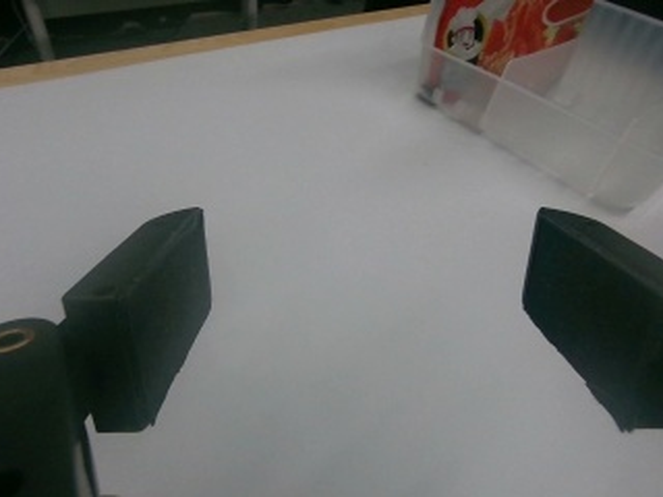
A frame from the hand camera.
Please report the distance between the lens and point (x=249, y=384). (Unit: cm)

20.2cm

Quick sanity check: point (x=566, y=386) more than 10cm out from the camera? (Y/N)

Y

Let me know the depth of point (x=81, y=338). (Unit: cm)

7.1cm

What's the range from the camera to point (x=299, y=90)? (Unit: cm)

40.5cm

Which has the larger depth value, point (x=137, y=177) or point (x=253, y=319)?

point (x=137, y=177)

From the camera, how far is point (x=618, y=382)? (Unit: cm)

7.9cm

